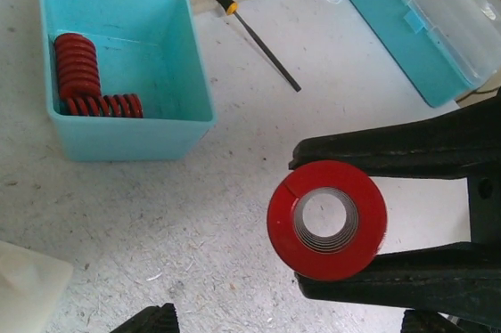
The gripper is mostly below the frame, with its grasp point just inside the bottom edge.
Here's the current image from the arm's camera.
Operator: Is it the teal bin at (139, 27) or the large red spring at (76, 55) that's closer to the gripper fingers? Answer in a sentence.
Robot: Comparing the teal bin at (139, 27) with the large red spring at (76, 55), the fingertips are nearer to the large red spring.
